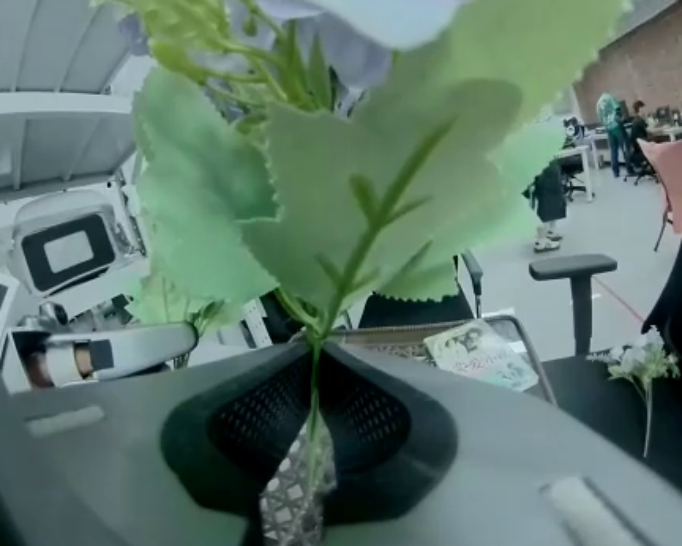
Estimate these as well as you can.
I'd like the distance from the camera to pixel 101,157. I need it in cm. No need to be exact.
About 55 cm.
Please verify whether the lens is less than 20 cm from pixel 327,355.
Yes.
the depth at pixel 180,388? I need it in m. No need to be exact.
About 0.06 m.
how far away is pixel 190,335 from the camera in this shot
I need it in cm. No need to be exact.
About 16 cm.
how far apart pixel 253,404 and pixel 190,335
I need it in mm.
About 120 mm.
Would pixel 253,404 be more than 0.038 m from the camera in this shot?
Yes.
